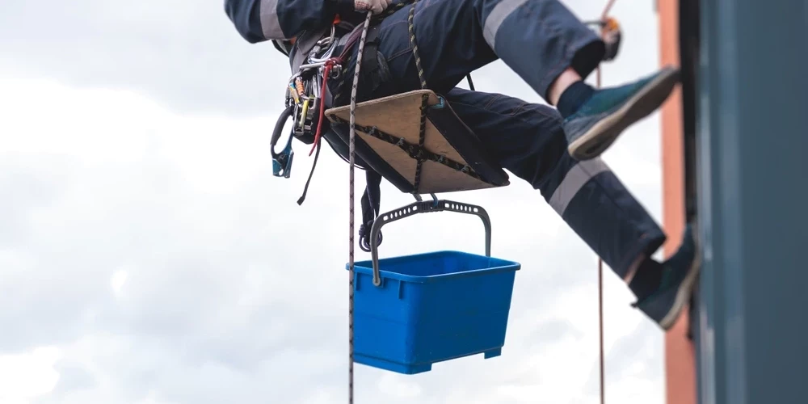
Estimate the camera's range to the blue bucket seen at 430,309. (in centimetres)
368.1

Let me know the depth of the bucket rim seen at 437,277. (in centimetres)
365.1

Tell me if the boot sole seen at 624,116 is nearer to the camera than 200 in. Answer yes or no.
yes

